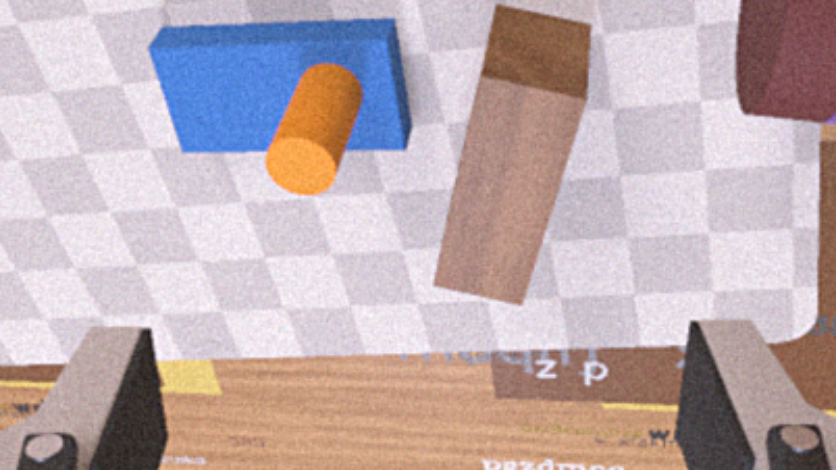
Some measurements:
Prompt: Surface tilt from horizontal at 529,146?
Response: Approx. 0 deg

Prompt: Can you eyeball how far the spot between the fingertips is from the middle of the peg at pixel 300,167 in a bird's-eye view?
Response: Approx. 5cm

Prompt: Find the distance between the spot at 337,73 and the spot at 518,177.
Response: Approx. 5cm

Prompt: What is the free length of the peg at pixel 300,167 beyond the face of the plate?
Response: Approx. 3cm

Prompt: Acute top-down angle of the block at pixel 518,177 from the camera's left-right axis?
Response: Approx. 81 deg

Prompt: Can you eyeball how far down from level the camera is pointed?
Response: Approx. 48 deg

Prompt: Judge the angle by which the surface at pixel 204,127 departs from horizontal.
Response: Approx. 0 deg

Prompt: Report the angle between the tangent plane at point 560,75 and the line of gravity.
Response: Approx. 0 deg

